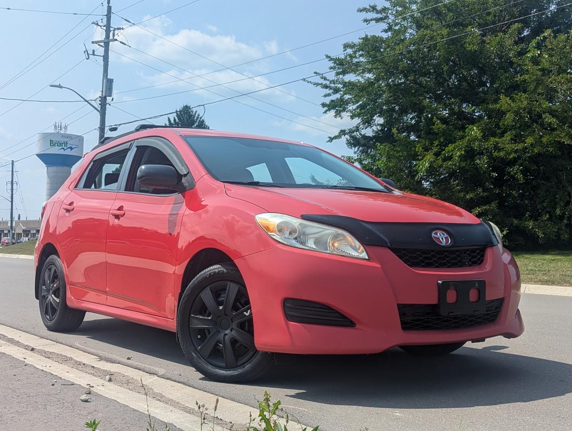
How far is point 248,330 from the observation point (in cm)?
387

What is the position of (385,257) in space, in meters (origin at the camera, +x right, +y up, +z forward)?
(0.55, -0.23, 3.57)

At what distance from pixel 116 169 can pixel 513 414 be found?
12.6 ft

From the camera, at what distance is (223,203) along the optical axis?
4.07 m

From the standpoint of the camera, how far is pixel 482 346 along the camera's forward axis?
5482 mm

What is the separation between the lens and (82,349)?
16.9 ft

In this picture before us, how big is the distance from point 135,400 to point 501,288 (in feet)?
7.42

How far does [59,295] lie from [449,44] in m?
20.9

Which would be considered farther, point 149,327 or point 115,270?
point 149,327

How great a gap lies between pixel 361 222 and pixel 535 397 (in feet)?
4.65

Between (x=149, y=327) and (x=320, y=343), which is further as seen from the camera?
(x=149, y=327)

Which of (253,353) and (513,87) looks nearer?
(253,353)

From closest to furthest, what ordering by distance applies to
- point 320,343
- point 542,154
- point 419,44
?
point 320,343
point 542,154
point 419,44

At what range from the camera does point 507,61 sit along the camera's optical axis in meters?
23.1

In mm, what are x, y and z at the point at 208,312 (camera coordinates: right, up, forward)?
(-490, -610, 4077)

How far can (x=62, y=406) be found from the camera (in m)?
3.44

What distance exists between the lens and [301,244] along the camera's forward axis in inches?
142

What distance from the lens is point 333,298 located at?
3.51 m

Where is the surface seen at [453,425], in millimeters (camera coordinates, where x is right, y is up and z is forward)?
(811, -1016, 3139)

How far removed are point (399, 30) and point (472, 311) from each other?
23883 millimetres

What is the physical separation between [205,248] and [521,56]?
22.1 m

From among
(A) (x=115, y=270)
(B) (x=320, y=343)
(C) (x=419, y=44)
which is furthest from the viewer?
(C) (x=419, y=44)

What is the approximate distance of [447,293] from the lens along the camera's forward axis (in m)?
3.64
